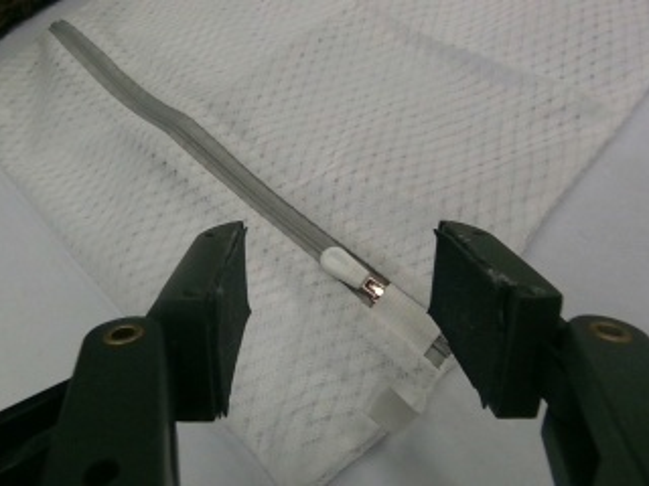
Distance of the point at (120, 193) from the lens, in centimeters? 20.1 centimeters.
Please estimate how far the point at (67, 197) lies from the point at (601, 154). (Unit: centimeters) 23.6 centimeters.
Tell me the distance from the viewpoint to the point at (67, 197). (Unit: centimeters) 20.5 centimeters.
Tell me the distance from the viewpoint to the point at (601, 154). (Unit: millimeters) 180 millimeters.
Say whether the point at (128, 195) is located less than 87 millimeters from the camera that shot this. No.
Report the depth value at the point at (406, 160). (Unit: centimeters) 19.0 centimeters.
